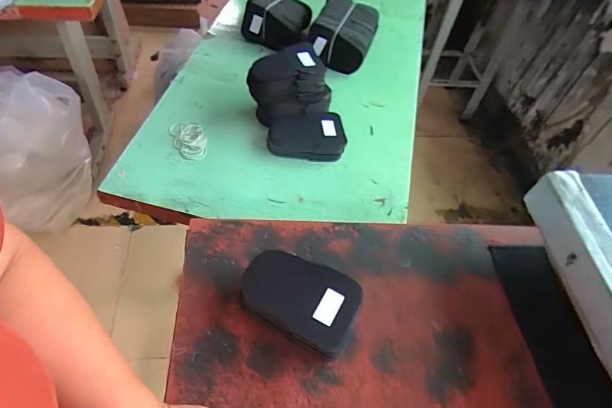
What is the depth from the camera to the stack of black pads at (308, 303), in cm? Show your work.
Edges: (244, 270), (352, 325)
Actual span across the line of sight ~ 14.5 cm
Apparent span = sqrt((352 - 244)**2 + (325 - 270)**2) = 121 px
Focal length ~ 410 px
Depth = focal length * actual span / apparent span = 410 * 14.5 / 121 = 49.1 cm
